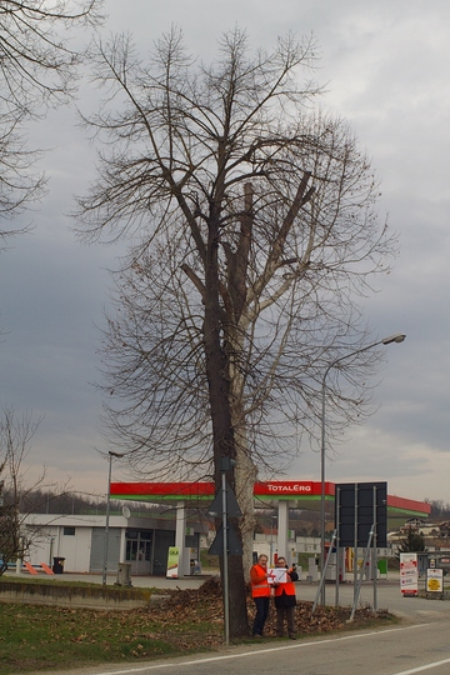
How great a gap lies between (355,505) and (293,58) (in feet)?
37.4

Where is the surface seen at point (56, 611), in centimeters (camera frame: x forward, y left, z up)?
(2354, 456, -745)

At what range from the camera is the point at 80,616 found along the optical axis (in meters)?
21.0

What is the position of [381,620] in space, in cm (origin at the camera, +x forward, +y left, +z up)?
(2222, -404, -728)

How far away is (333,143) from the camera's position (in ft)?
62.4

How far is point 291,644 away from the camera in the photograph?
15.8m

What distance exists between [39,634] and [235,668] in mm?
4923

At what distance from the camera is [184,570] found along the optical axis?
1874 inches

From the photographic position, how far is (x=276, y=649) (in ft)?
48.4

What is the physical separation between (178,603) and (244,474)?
3.83 metres

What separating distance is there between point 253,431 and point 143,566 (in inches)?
1406

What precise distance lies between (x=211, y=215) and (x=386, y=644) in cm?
903

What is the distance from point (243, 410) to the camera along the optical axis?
22.4 m

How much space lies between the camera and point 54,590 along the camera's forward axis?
2754cm

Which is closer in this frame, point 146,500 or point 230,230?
point 230,230

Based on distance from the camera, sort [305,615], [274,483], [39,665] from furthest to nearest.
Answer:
[274,483] > [305,615] > [39,665]

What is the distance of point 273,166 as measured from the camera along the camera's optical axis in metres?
17.3

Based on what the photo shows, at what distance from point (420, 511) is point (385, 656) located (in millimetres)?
41683

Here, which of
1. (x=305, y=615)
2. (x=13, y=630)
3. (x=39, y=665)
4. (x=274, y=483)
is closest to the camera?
(x=39, y=665)

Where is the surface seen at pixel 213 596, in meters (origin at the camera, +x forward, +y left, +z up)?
(23.30, 0.32, -6.98)

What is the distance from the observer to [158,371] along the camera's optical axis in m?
18.4

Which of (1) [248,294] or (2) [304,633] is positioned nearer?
(2) [304,633]

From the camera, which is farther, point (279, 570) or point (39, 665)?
point (279, 570)
